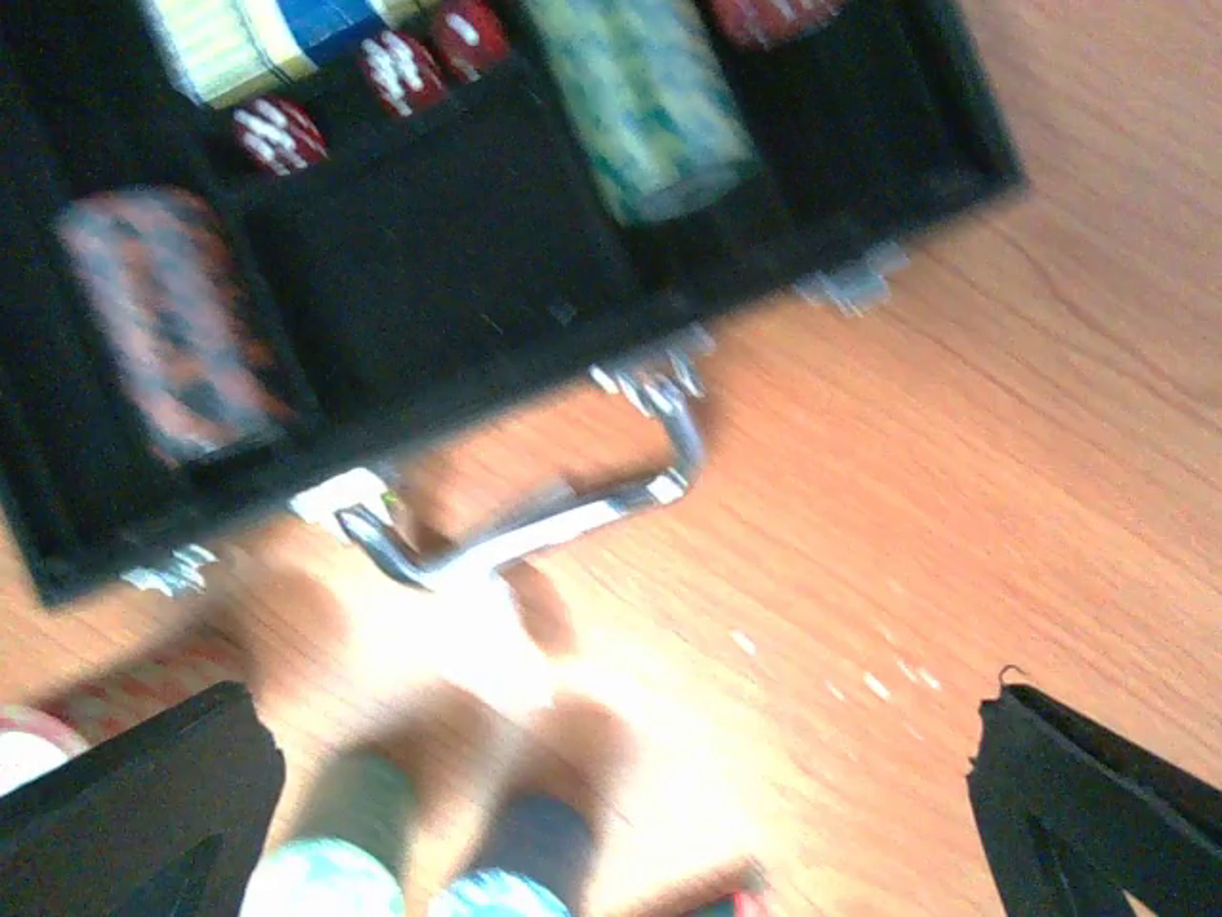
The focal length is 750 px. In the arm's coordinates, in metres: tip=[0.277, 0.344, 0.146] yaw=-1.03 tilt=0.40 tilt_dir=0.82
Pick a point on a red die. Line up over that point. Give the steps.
Red die: pixel (401, 71)
Going straight down, the gripper lands at: (672, 538)
Offset right in the picture ≈ -0.075 m
Offset up in the picture ≈ 0.133 m
Picture right, in the arm's axes = (cos(yaw), sin(yaw)) = (cos(-1.03), sin(-1.03)) = (0.515, -0.857)
Picture up, in the arm's axes = (-sin(yaw), cos(yaw)) = (0.857, 0.515)
Move = offset right * picture right + offset up * picture up = -0.075 * (0.515, -0.857) + 0.133 * (0.857, 0.515) = (0.075, 0.133) m
New position = tip + move = (0.277, 0.344) + (0.075, 0.133) = (0.352, 0.477) m
Length of the move = sqrt(0.075^2 + 0.133^2) = 0.153 m
Lined up to begin with (within 0.02 m)? 0.153 >= 0.02, so no
